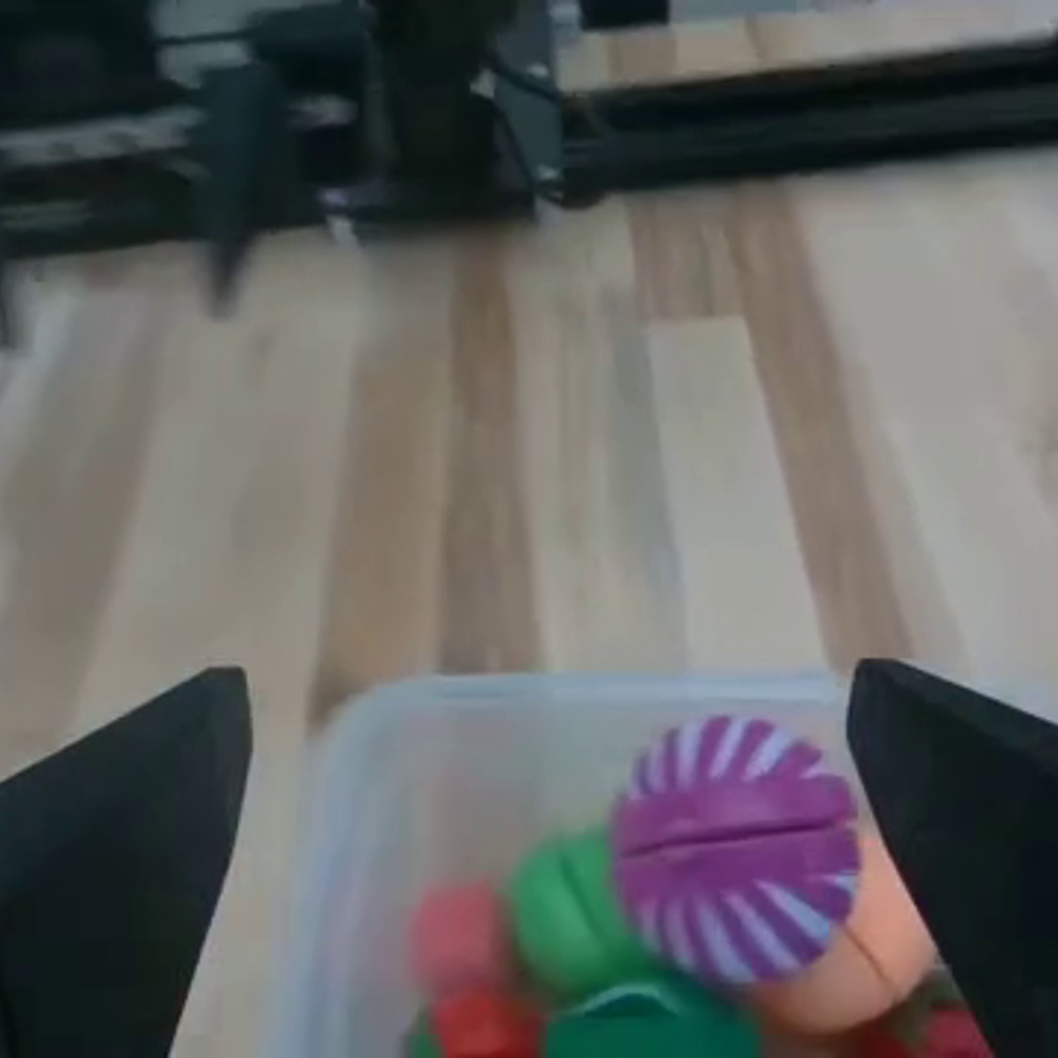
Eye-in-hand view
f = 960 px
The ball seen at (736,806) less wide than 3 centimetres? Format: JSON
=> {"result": false}
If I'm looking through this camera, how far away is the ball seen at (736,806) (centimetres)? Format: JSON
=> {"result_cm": 19.1}
